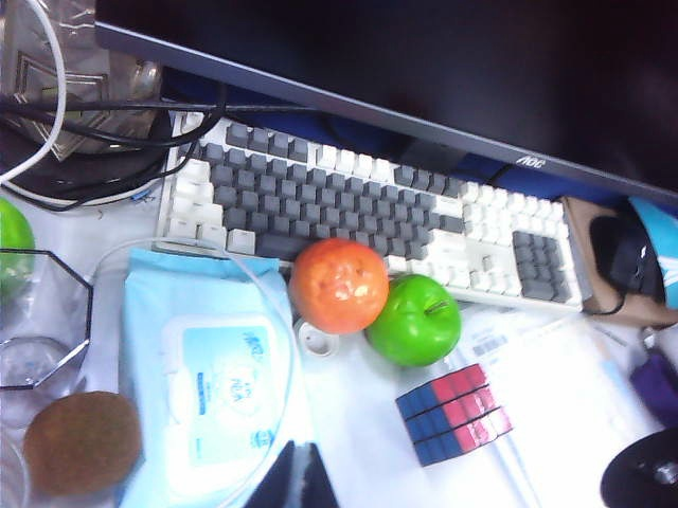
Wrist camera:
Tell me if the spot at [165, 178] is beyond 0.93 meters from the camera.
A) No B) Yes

A) No

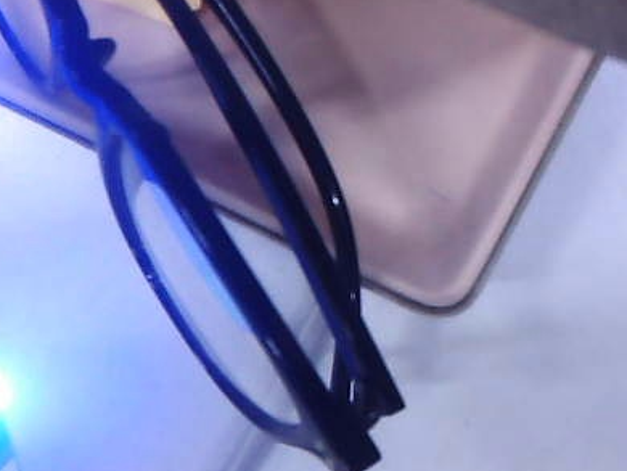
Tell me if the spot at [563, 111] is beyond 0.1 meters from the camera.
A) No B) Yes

B) Yes

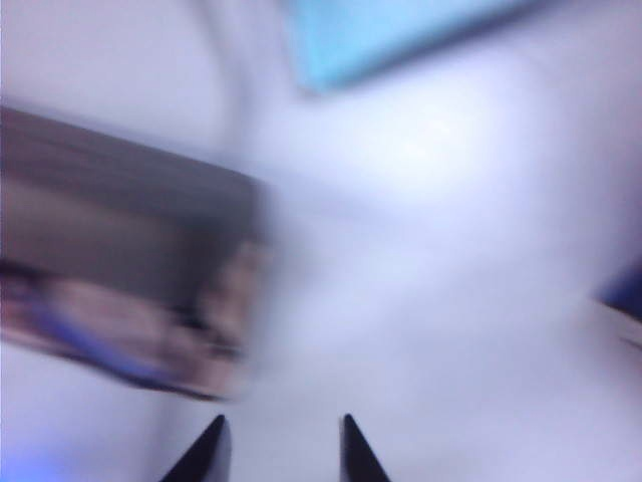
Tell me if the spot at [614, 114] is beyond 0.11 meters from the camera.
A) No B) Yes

B) Yes

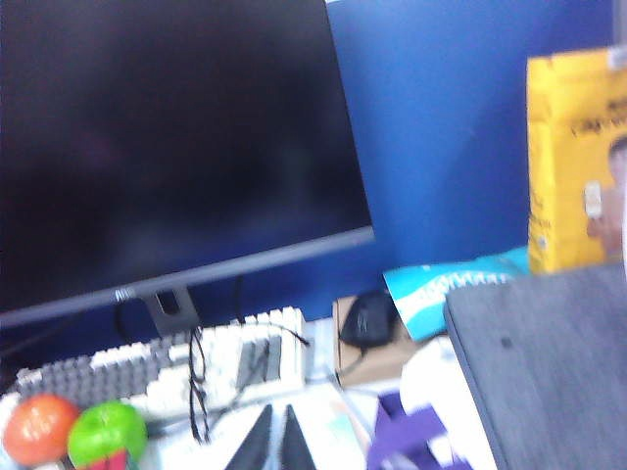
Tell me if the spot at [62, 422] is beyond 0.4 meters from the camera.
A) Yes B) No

A) Yes

